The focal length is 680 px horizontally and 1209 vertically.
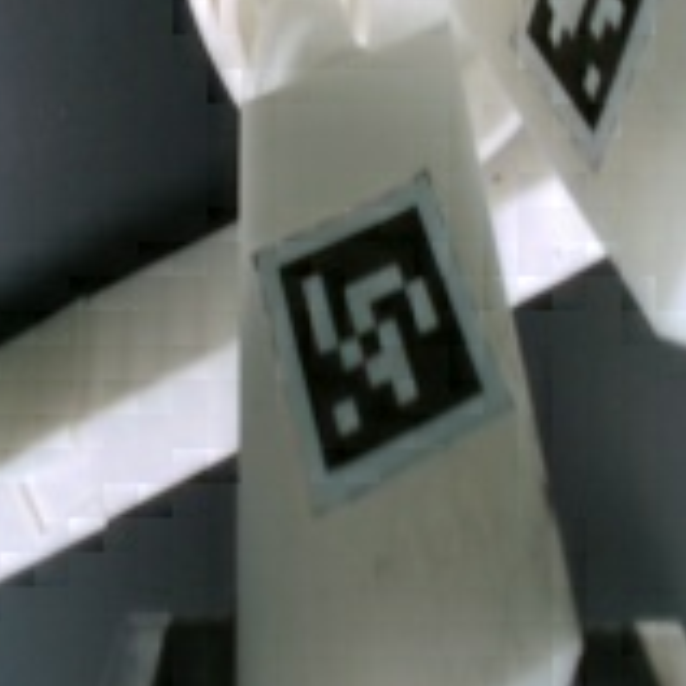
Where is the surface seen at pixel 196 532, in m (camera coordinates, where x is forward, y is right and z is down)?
(0.230, -0.049, 0.036)

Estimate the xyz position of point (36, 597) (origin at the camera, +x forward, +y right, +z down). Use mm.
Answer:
(227, -100, 47)

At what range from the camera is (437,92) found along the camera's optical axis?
9.4 cm

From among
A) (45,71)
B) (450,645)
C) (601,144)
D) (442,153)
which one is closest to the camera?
(450,645)

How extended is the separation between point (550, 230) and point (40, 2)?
0.413 ft

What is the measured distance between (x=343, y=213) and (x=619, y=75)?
53 mm

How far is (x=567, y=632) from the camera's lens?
0.068 meters

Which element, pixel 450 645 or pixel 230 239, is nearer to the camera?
pixel 450 645

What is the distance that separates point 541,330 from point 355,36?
10.6cm

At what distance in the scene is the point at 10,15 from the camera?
0.158m

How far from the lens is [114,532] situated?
22.3cm

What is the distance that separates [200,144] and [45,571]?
0.102 metres

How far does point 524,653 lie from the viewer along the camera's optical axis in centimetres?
6.7

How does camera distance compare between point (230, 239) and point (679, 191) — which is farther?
point (230, 239)

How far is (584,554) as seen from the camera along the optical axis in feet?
0.899

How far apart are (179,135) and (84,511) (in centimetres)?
5.9

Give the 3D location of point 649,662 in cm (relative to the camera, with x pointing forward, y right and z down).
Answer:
(7.9, 3.5, 2.1)

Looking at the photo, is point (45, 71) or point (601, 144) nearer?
point (601, 144)

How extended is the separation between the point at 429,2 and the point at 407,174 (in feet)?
0.276

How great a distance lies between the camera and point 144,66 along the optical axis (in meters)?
0.168

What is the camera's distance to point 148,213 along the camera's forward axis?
0.601 feet

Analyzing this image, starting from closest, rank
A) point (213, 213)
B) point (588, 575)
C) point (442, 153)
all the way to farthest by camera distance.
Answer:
1. point (442, 153)
2. point (213, 213)
3. point (588, 575)

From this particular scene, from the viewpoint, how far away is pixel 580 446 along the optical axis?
9.81 inches
